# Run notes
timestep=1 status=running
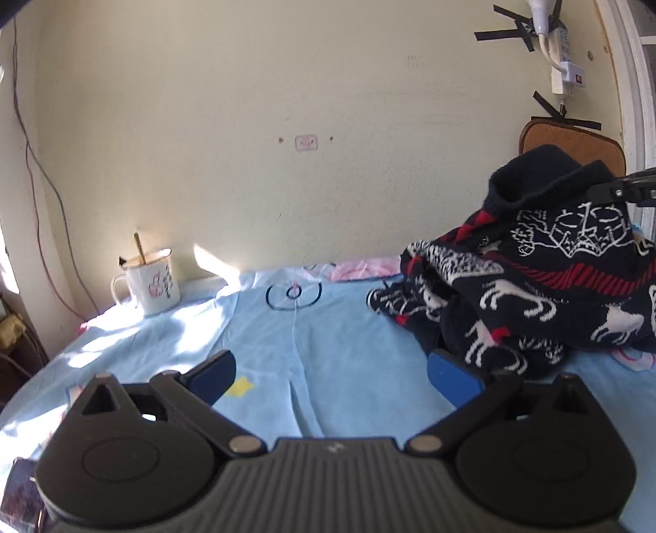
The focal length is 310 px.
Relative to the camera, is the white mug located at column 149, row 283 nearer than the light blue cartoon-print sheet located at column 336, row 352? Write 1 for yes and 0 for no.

0

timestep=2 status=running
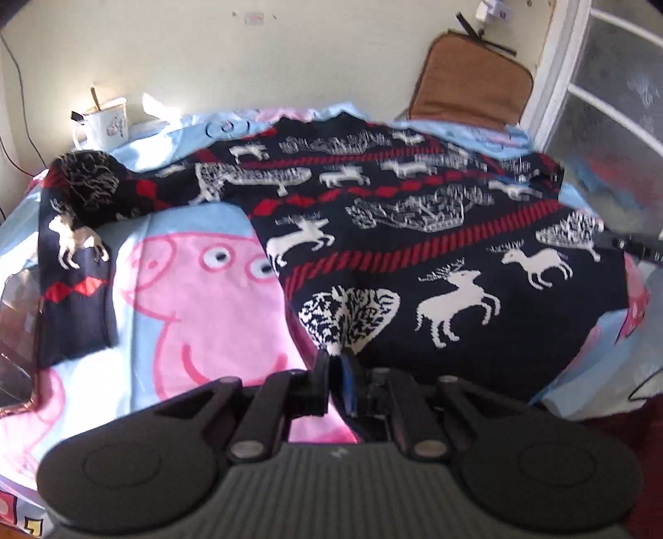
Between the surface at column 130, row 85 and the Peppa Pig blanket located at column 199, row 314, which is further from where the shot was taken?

The surface at column 130, row 85.

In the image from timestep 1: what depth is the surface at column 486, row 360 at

19.8 cm.

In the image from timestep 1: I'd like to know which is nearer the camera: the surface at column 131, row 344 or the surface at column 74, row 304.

The surface at column 131, row 344.

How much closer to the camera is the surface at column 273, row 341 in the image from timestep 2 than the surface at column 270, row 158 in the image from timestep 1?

23.1 cm.

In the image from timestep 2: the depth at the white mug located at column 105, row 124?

36.0 cm.

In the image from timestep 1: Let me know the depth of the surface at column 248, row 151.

43.5 cm.

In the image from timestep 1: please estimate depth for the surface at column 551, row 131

40.4 cm.

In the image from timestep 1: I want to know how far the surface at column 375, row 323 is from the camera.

32.6 cm.

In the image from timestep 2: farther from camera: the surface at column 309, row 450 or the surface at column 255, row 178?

The surface at column 255, row 178.

